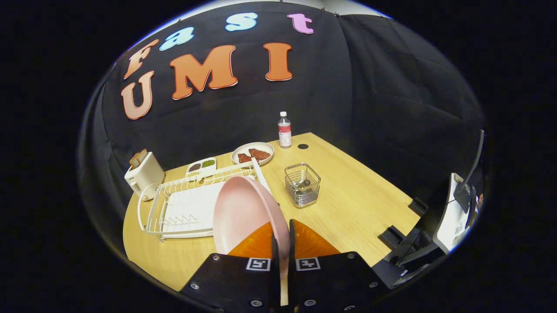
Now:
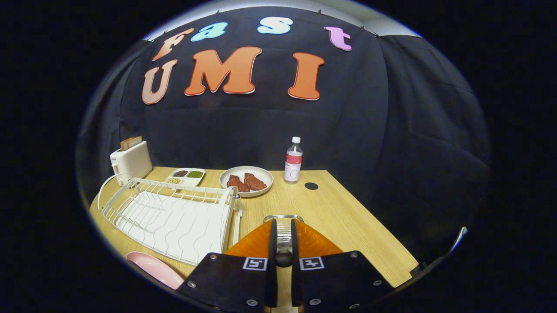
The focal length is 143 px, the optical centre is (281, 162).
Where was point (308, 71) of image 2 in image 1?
[279, 57]
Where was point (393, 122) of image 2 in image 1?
[359, 86]
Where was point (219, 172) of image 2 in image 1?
[228, 155]
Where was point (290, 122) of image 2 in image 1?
[273, 101]
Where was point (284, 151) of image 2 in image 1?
[275, 124]
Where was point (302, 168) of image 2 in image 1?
[292, 135]
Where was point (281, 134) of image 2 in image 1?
[268, 112]
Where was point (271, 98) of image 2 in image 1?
[252, 85]
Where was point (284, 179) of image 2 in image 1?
[281, 146]
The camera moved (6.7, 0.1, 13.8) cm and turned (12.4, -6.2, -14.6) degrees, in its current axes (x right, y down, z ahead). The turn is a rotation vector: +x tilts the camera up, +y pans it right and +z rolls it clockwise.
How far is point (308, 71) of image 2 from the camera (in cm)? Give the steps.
Same point in image 1: (279, 57)
Lens distortion: too large to triangulate
Estimated depth ≈ 53.2 cm
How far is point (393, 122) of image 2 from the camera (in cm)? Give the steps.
Same point in image 1: (359, 86)
Lens distortion: too large to triangulate
Estimated depth ≈ 56.4 cm
